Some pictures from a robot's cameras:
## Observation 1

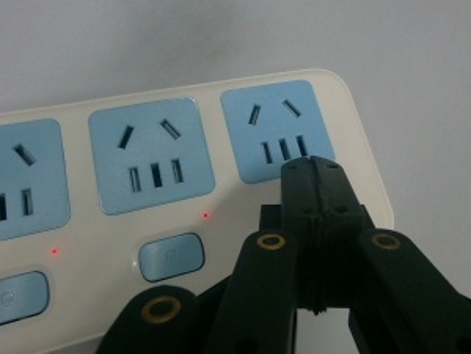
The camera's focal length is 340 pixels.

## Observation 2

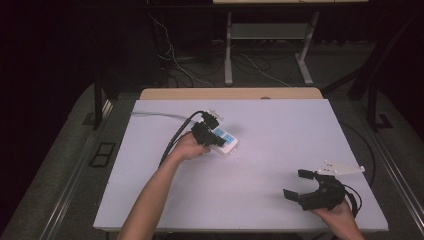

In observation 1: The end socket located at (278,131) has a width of 3 centimetres.
